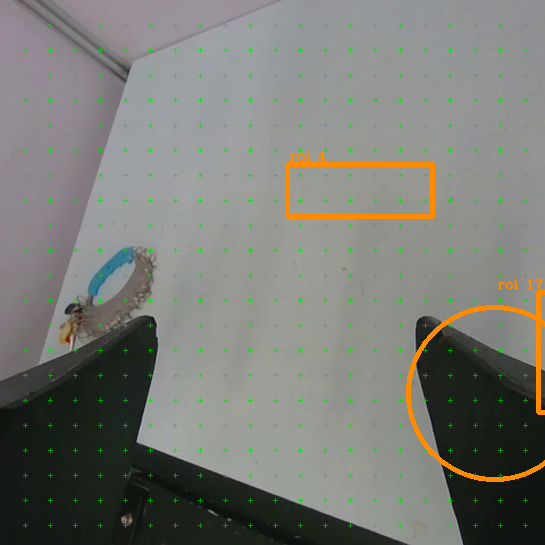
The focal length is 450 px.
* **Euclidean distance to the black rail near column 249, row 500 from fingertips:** 39.0 centimetres
